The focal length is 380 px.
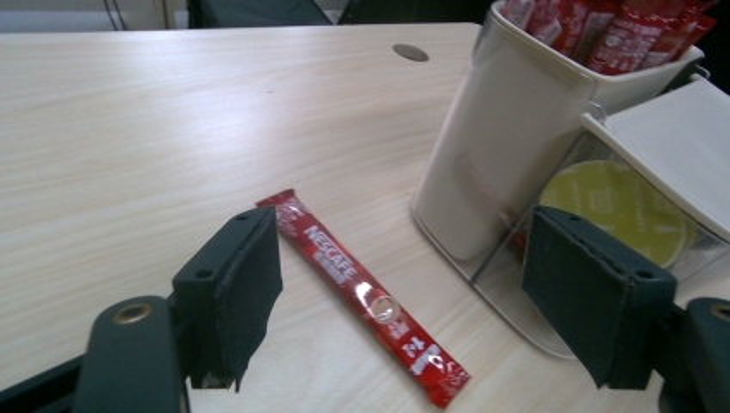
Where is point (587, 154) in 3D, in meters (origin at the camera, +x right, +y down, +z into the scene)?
(0.091, -0.022, 0.153)

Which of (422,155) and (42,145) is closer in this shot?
(42,145)

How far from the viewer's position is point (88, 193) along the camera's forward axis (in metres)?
0.213

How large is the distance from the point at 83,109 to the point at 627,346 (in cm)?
32.6

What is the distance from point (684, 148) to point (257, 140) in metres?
0.252

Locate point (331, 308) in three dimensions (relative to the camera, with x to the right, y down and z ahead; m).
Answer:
(-0.018, 0.054, 0.199)

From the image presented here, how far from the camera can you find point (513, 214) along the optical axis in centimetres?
19.2

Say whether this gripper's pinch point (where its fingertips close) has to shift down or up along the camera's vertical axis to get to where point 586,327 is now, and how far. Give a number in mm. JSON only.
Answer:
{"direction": "down", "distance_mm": 17}

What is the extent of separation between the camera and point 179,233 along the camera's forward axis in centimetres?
21.0

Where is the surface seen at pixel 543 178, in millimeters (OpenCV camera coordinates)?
(82, -13, 172)

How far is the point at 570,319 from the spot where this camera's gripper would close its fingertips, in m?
0.051

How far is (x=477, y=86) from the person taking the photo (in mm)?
186

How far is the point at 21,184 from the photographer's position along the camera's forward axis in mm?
206

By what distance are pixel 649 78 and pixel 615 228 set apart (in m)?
0.076

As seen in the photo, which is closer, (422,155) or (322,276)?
(322,276)

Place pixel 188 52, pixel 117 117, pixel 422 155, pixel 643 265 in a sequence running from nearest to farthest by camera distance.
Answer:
pixel 643 265 < pixel 117 117 < pixel 422 155 < pixel 188 52

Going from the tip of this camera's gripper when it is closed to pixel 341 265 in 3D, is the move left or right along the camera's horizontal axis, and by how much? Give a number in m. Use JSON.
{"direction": "left", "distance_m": 0.022}

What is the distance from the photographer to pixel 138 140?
0.826 ft

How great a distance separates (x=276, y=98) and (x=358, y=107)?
7.6 centimetres

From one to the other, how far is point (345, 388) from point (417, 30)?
520mm

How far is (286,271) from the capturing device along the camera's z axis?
209 mm

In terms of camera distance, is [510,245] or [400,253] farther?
[400,253]

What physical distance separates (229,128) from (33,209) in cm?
12.9

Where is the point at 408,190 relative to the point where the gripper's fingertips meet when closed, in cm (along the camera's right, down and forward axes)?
(2.3, -2.0, 17.0)

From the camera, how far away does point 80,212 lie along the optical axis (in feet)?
0.666

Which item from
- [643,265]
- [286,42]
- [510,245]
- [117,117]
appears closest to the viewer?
[643,265]

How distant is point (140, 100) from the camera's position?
0.922ft
